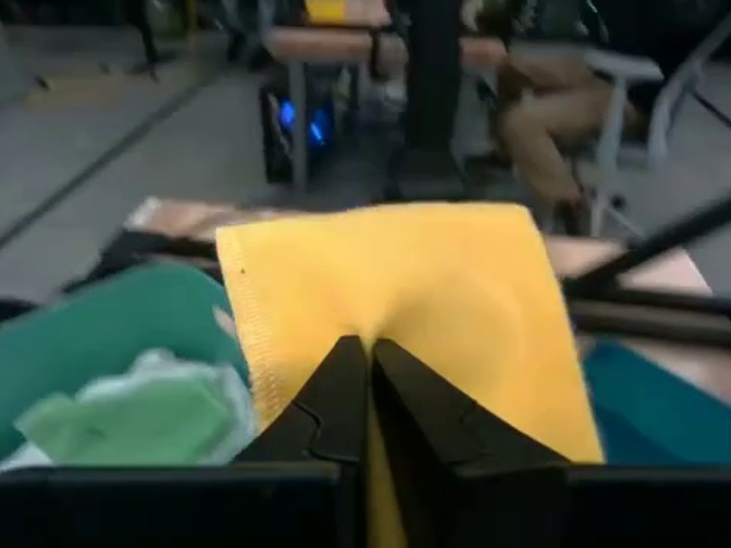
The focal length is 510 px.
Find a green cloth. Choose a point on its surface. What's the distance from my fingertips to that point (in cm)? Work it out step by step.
Where the fingertips would meet: at (371, 360), depth ≈ 11.0 cm
Green cloth: at (160, 424), depth ≈ 36.2 cm
Ahead = object depth - fingertip depth = 36.2 - 11.0 = 25.2 cm
Right of the fingertips ≈ -12.9 cm
Down from the fingertips ≈ 9.0 cm
Total distance = sqrt(ahead^2 + right^2 + down^2) = sqrt(25.2^2 + (-12.9)^2 + 9.0^2) = 29.7 cm
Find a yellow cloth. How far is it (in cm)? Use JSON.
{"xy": [489, 321], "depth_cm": 12.8}
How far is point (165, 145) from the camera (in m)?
2.998
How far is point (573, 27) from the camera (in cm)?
170.9
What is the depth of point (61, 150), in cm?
297.5
